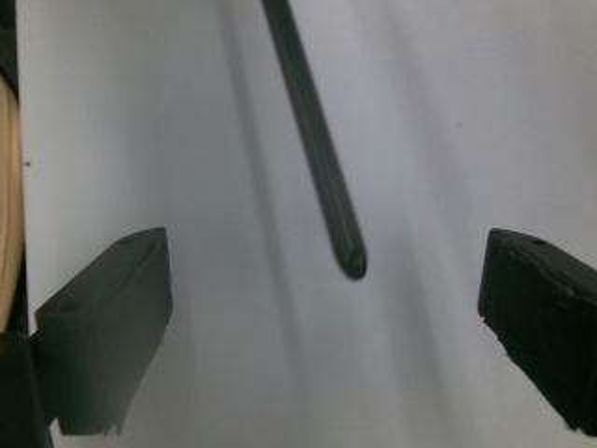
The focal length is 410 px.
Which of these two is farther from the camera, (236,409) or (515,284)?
(236,409)

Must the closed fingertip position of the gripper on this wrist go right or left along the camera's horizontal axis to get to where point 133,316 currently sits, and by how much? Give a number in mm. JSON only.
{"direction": "left", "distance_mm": 39}

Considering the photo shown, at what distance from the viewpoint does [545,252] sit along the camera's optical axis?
81 millimetres

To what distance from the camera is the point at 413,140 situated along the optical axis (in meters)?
0.150

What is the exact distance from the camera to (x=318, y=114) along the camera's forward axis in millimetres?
153

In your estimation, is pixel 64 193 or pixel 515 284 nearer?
pixel 515 284

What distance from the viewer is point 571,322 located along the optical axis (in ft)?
0.227

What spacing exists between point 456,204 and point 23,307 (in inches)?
8.50

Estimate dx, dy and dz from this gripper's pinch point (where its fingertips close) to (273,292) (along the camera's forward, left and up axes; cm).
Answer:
(3.6, 1.6, -1.9)

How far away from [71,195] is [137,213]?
2.8cm

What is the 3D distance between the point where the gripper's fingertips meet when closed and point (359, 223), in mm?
40

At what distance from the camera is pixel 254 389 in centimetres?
14.6

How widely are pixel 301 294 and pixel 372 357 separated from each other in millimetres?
33

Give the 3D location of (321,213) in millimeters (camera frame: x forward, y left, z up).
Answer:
(150, -8, 4)

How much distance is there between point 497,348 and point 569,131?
8.1cm

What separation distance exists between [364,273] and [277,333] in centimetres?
3.8

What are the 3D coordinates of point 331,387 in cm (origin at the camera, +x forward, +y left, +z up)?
(14.4, -1.2, -5.8)

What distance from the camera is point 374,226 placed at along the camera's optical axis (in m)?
0.148

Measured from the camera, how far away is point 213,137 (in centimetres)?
15.5

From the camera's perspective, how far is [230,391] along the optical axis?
0.146 metres

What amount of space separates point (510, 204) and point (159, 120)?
0.442 ft

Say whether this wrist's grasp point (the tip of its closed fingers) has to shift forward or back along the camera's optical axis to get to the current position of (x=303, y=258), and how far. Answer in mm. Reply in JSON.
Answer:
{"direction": "forward", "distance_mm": 36}

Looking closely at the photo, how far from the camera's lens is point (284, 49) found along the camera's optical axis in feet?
0.513

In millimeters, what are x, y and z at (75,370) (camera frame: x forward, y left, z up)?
(66, 37, -24)
